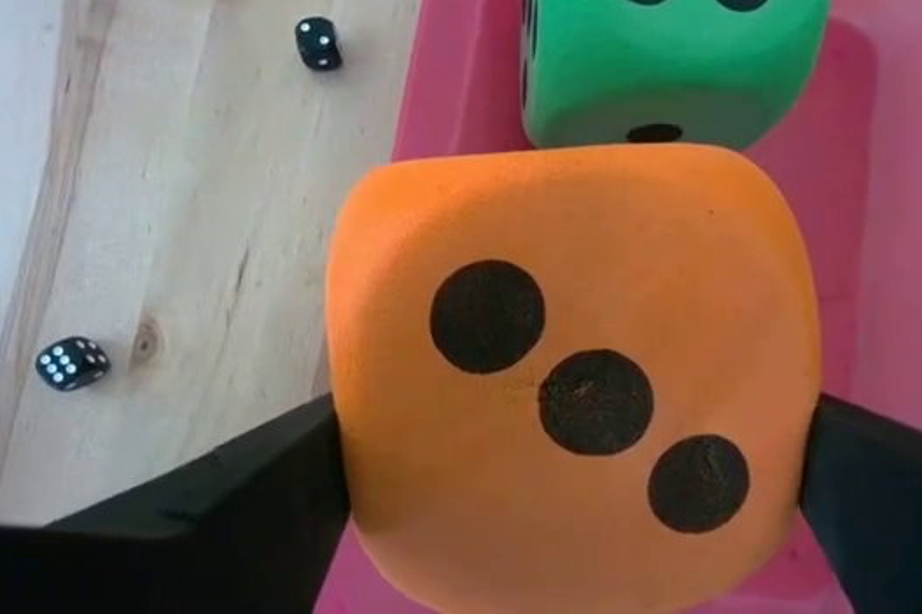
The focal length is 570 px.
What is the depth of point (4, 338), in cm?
19.6
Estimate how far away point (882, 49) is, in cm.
23.0
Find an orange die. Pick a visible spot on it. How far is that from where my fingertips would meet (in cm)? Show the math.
Where the fingertips would meet: pixel (575, 403), depth ~ 11.0 cm
Orange die: pixel (571, 369), depth ~ 8.5 cm
Ahead = object depth - fingertip depth = 8.5 - 11.0 = -2.5 cm
Right of the fingertips ~ -0.3 cm
Down from the fingertips ~ -0.9 cm
Distance = sqrt(ahead**2 + right**2 + down**2) = sqrt((-2.5)**2 + (-0.3)**2 + (-0.9)**2) = 2.7 cm
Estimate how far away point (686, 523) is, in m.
0.090
